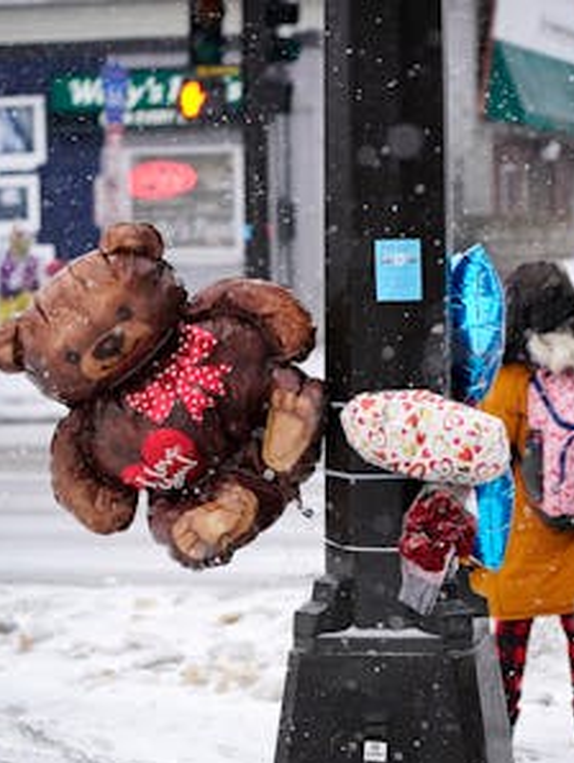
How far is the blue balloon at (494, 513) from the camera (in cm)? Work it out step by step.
Edges: (496, 478), (495, 570)
Actual size ≈ 23.6 cm
Apparent size = √((496 - 495)² + (570 - 478)²) = 92 px
Focal length ≈ 3990 px
Distance = focal length · actual size / apparent size = 3990 · 23.6 / 92 = 1023.5 cm
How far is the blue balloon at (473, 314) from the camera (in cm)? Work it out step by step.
Edges: (476, 243), (476, 404)
Actual size ≈ 38.1 cm
Apparent size = 404 - 243 = 161 px
Distance = focal length · actual size / apparent size = 3990 · 38.1 / 161 = 944.2 cm
